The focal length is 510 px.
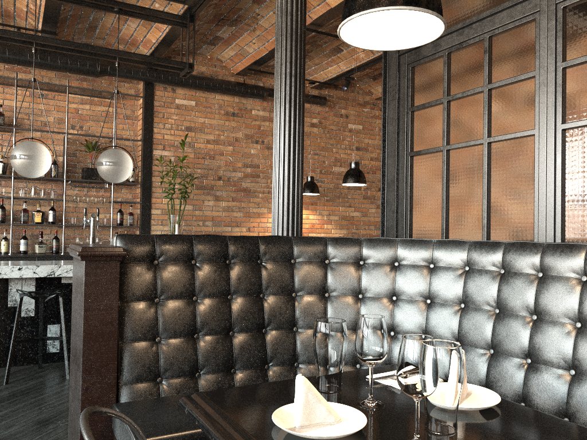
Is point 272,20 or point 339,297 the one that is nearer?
point 339,297

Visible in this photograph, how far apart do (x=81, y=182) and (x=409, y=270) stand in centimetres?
541

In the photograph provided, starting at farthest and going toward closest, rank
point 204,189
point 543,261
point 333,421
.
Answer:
point 204,189 > point 543,261 > point 333,421

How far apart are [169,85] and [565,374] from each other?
5.97m

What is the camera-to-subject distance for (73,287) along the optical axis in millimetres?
2422

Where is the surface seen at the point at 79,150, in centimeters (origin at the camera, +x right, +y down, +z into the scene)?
(-274, -89, 650)

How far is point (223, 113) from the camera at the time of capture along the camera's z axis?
7.25 meters

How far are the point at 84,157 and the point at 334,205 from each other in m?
3.76

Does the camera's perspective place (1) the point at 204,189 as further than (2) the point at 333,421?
Yes

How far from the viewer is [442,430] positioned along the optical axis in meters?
1.20

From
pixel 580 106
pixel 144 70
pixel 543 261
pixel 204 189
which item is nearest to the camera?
pixel 543 261

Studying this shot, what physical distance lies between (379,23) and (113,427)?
1.86 m

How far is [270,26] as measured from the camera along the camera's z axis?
234 inches

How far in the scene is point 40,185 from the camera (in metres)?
6.47

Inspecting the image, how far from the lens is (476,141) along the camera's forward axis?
2.92 meters

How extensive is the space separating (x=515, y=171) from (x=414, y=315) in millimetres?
967

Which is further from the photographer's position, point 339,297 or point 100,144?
point 100,144

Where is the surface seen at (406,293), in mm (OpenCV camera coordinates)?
(562, 365, 2522)

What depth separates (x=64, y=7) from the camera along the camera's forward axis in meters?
5.29

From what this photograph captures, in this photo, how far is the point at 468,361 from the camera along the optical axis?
224 cm

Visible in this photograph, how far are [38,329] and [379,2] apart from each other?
14.4 feet

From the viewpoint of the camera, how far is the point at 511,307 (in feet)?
6.98

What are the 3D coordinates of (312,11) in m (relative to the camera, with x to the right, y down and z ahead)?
(0.20, -2.19, 5.34)
